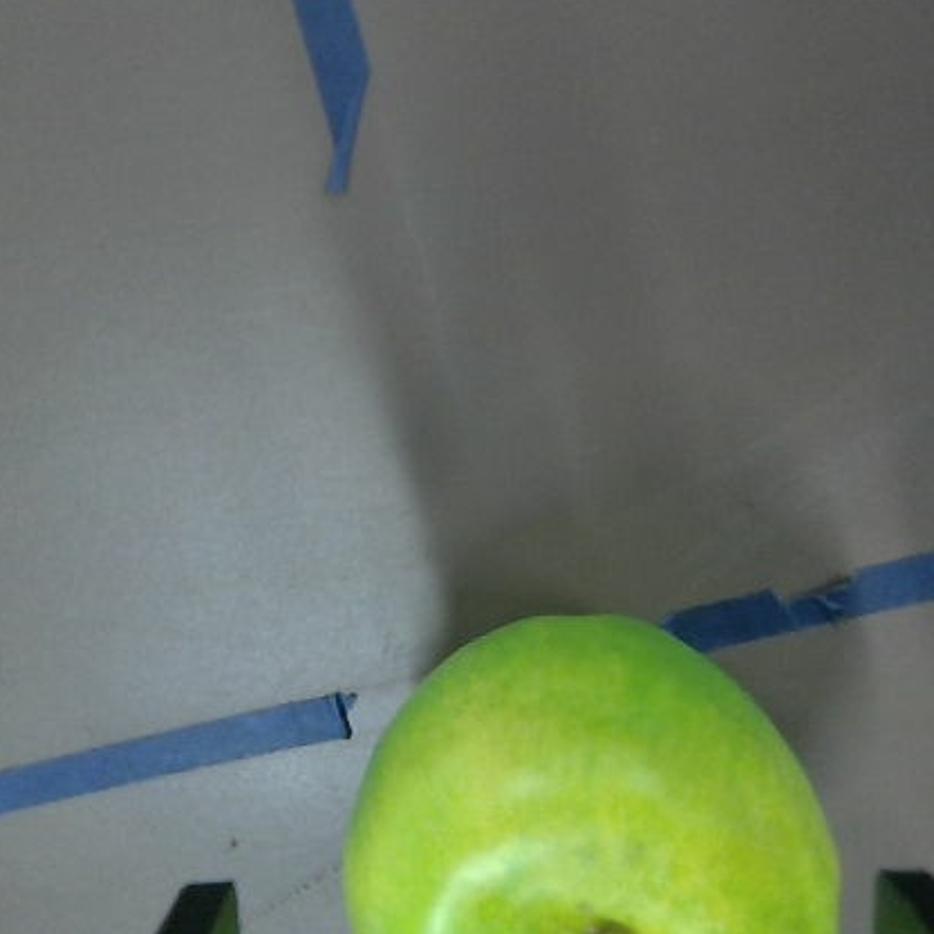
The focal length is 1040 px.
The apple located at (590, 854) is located 1.3 cm from the end effector's fingertips.
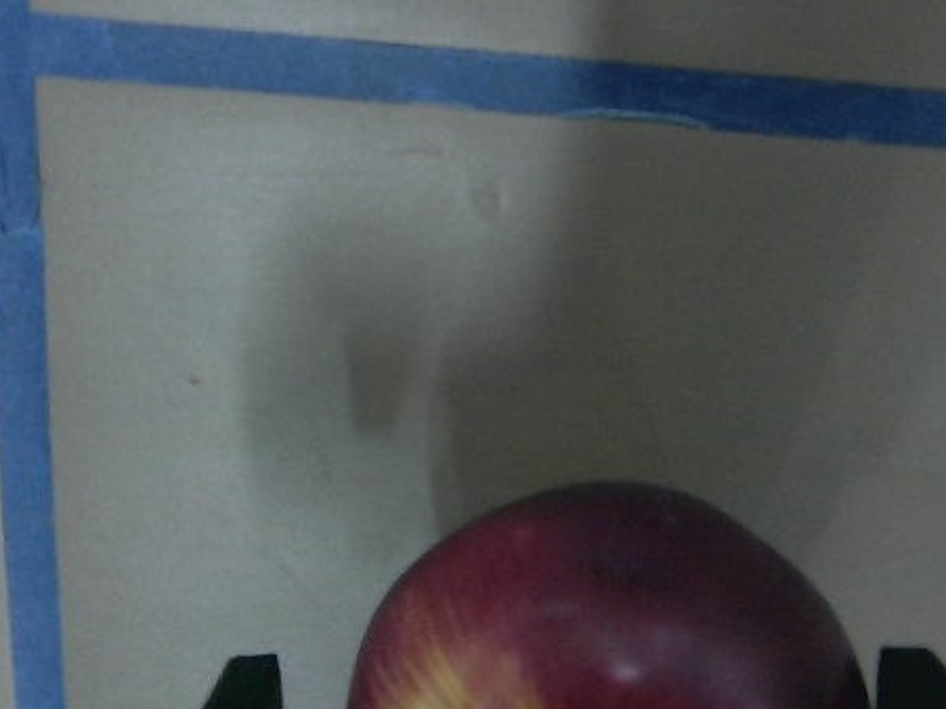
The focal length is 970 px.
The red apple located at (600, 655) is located 3.4 cm from the end effector's fingertips.
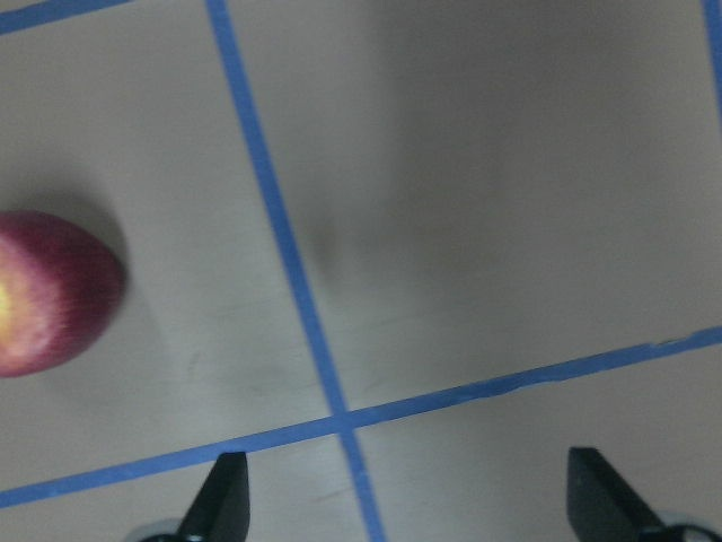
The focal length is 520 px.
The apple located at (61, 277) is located 16.4 cm from the end effector's fingertips.
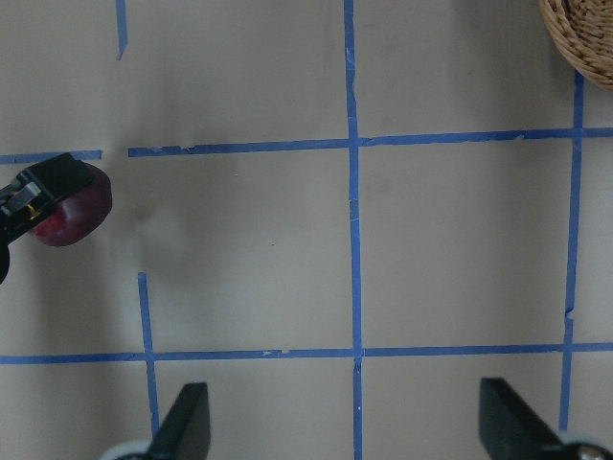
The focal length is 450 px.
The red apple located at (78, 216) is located 32.8 cm from the end effector's fingertips.
